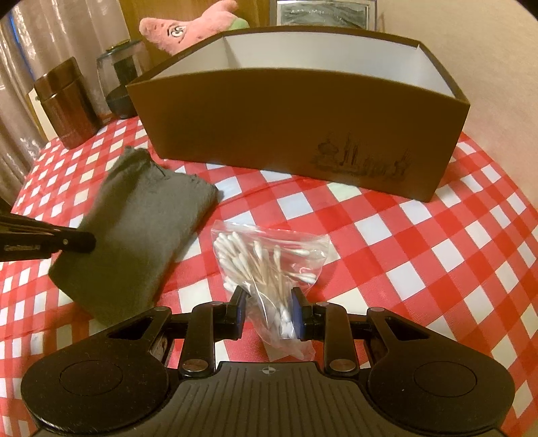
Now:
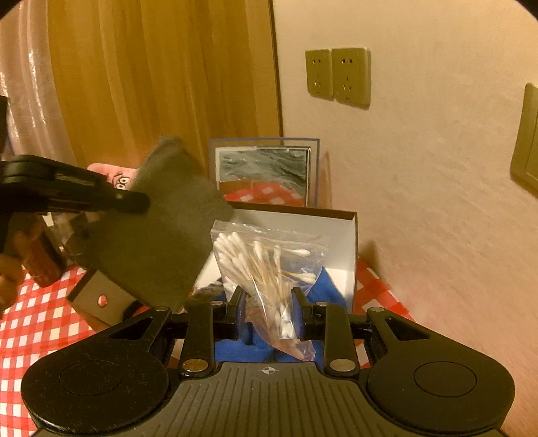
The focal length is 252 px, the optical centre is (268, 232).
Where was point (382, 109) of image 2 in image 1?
out of view
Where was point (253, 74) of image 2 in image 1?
out of view
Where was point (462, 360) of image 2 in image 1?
on the gripper
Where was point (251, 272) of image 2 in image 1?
moved
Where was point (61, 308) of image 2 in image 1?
[97, 154]
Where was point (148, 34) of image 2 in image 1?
out of view
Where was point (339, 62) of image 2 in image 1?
out of view
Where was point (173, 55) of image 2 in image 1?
out of view
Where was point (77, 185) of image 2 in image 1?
moved
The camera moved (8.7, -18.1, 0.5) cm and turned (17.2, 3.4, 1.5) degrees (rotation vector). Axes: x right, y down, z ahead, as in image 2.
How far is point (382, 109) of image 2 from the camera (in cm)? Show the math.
In image 1: out of view, so can't triangulate
Estimated depth ≈ 27.8 cm
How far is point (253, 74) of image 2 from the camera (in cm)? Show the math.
In image 1: out of view, so can't triangulate
Estimated depth ≈ 48.8 cm
